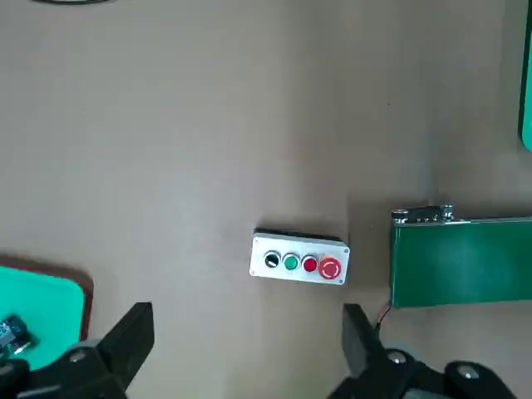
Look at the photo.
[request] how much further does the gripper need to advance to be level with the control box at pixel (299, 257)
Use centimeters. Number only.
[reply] 39.6
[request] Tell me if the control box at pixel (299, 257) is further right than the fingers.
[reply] yep
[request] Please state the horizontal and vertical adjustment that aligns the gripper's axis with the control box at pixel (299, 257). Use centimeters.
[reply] right: 5.7, down: 9.2
